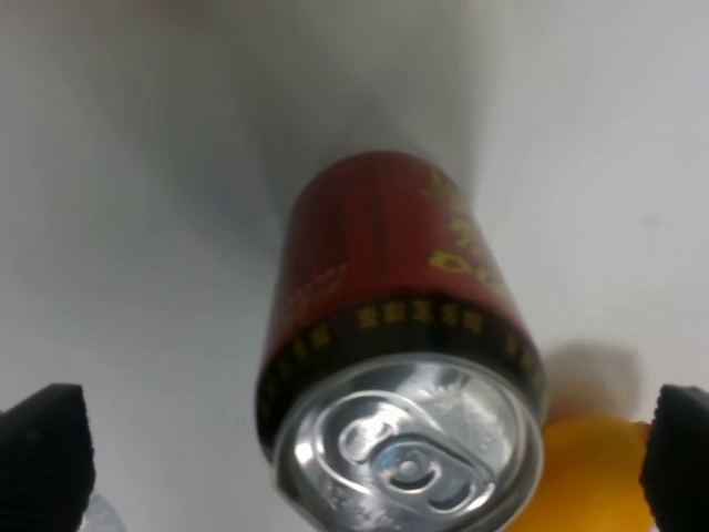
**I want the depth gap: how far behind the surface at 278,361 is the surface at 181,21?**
I'd say 2.4 inches.

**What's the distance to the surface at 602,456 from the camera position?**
Close to 9.2 inches.

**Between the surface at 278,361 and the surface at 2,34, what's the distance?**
Straight line: 5.4 inches.

